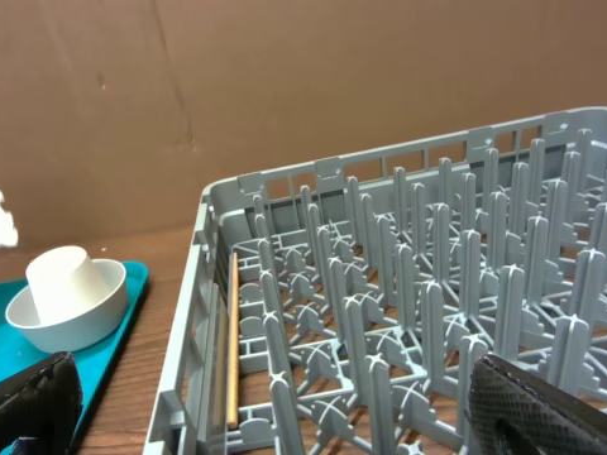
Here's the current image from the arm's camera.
1. depth from camera for the thin wooden stick at (235, 335)
In cm, please. No need to be exact. Tell me briefly.
The camera is 36 cm from the thin wooden stick at (235, 335).
2. What's the camera's distance to point (247, 398)? In cm, please. No need to be exact. Tell me briefly.
About 32 cm.
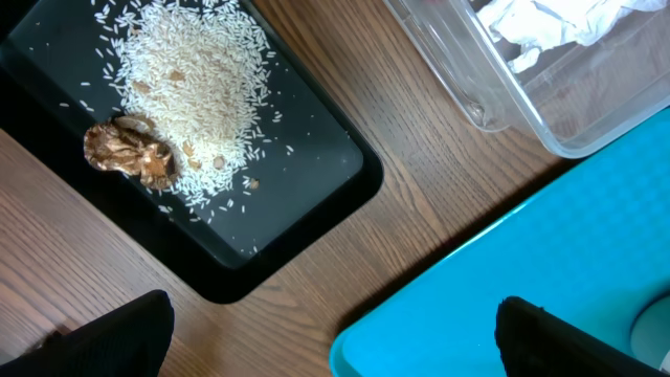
3. depth from camera for the bench at (420, 209)
In cm, please. No need to be exact. Tell me briefly.
The camera is 31 cm from the bench at (420, 209).
4. What's the camera's distance to point (570, 54)? In cm, please. No need to be exact. Tell me briefly.
About 26 cm.
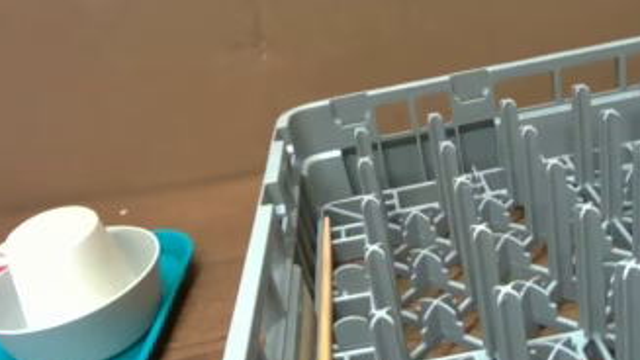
5. depth from camera for the bowl at (87, 314)
In cm, please. No need to be exact. Tell me briefly.
The camera is 40 cm from the bowl at (87, 314).
6. What's the camera's distance to point (73, 312)? In cm, please. No need to be exact. Tell me briefly.
About 42 cm.
